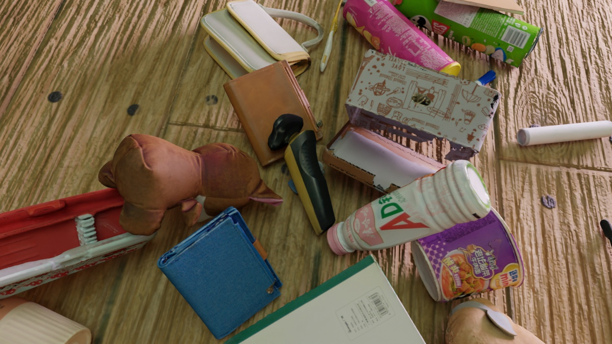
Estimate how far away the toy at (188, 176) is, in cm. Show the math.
Opposite edges: (98, 175), (282, 201)
Real size ≈ 23.1 cm
Size in pixels = √((282 − 98)² + (201 − 175)²) = 186 px
Focal length ≈ 440 px
Depth = focal length × real size ÷ size in pixels = 440 × 23.1 ÷ 186 = 54.6 cm
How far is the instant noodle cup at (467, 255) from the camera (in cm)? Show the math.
Opposite edges: (422, 281), (516, 241)
Real size ≈ 12.4 cm
Size in pixels = √((516 − 422)² + (281 − 241)²) = 102 px
Depth = focal length × real size ÷ size in pixels = 440 × 12.4 ÷ 102 = 53.5 cm
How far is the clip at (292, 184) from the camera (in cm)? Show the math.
Opposite edges: (290, 189), (322, 164)
Real size ≈ 5.8 cm
Size in pixels = √((322 − 290)² + (189 − 164)²) = 41 px
Depth = focal length × real size ÷ size in pixels = 440 × 5.8 ÷ 41 = 62.2 cm
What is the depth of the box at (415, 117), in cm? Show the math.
Opposite edges: (435, 70), (383, 193)
Real size ≈ 17.9 cm
Size in pixels = √((435 − 383)² + (193 − 70)²) = 134 px
Depth = focal length × real size ÷ size in pixels = 440 × 17.9 ÷ 134 = 58.8 cm
